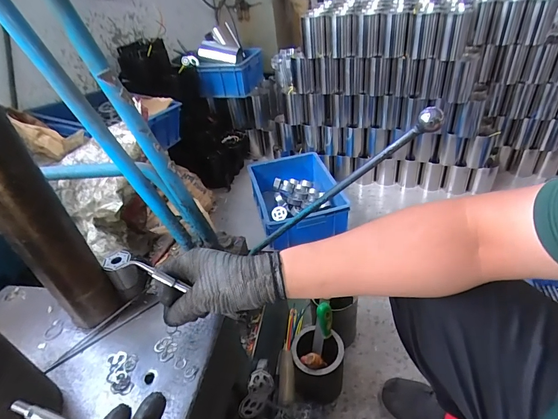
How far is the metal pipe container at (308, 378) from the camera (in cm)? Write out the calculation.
Opposite edges: (315, 325), (316, 403)
Real size: about 17.9 cm
Size in pixels = sqrt((316 - 315)^2 + (403 - 325)^2) = 78 px
Focal length: about 340 px
Depth = focal length * real size / size in pixels = 340 * 17.9 / 78 = 78.0 cm
